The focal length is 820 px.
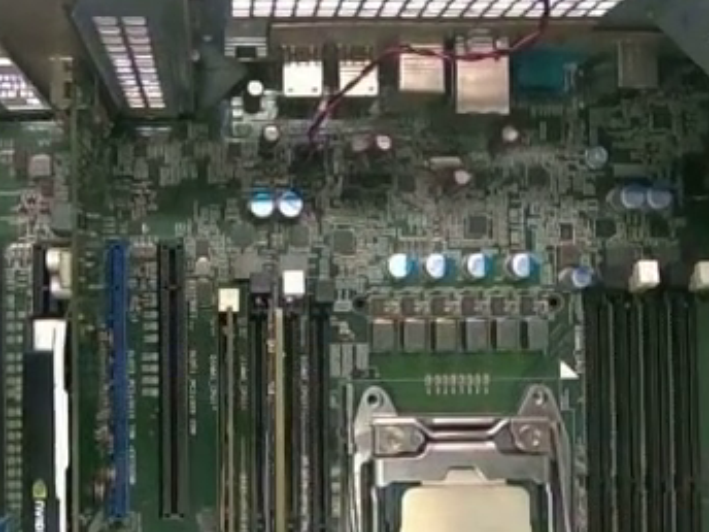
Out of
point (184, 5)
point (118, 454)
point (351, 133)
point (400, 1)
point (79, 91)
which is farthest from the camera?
point (351, 133)

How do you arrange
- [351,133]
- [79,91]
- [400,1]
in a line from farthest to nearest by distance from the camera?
1. [351,133]
2. [400,1]
3. [79,91]

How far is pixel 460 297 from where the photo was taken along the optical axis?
28.4 centimetres

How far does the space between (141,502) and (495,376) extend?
126 mm

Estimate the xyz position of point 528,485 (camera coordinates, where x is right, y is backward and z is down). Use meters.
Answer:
(0.057, -0.280, 0.073)

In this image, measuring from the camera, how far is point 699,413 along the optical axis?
0.296 metres

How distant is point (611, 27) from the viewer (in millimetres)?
266

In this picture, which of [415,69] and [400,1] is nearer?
[400,1]

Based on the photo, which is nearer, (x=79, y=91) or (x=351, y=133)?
(x=79, y=91)

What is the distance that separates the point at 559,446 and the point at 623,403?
0.027m

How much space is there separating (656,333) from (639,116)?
2.94 inches

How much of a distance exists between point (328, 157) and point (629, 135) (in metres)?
0.105

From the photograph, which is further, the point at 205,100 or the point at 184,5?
the point at 205,100

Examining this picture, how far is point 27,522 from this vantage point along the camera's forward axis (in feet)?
0.629

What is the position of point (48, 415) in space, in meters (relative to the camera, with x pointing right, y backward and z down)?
(-0.076, -0.194, 0.037)

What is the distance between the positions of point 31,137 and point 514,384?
0.601 feet

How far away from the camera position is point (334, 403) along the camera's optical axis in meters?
0.275

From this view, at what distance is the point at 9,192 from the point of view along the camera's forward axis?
26.2cm

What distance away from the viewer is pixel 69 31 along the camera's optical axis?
7.20 inches

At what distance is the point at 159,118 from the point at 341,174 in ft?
0.211

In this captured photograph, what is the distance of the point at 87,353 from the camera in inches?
8.07

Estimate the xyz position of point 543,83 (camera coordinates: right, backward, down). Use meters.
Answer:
(0.062, -0.290, -0.061)

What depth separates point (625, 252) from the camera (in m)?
0.293
